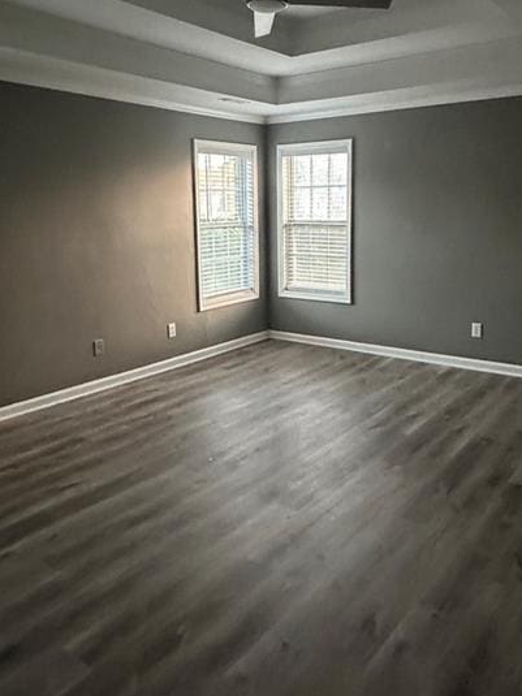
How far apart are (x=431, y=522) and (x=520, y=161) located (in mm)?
3295

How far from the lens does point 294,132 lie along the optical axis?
5.89m

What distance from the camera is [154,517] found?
3.01m

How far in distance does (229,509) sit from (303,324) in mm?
3554

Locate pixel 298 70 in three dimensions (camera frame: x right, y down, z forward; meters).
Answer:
(0.31, -2.31, 4.64)

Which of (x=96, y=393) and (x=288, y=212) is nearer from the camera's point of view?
(x=96, y=393)

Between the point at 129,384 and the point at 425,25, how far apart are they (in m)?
3.59

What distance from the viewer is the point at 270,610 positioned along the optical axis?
2.33 m

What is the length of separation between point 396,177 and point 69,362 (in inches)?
132

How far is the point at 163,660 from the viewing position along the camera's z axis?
6.93 ft

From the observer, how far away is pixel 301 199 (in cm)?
612

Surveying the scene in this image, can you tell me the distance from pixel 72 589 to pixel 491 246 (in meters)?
4.16

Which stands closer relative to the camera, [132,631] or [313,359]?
[132,631]

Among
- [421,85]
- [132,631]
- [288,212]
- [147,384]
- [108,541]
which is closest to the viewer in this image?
[132,631]

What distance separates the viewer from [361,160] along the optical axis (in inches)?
218

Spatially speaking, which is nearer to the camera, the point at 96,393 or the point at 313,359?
the point at 96,393

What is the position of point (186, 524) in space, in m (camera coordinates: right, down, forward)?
(-0.35, 0.84, 2.93)

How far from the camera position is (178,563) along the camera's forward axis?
8.63ft

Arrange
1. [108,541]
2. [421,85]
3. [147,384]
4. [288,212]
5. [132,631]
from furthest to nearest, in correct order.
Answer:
[288,212], [147,384], [421,85], [108,541], [132,631]

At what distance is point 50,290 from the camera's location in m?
4.49

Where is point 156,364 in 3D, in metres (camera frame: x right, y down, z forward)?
(-0.94, 0.14, 5.42)

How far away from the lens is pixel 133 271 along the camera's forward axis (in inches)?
200

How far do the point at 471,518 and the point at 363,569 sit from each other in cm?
70
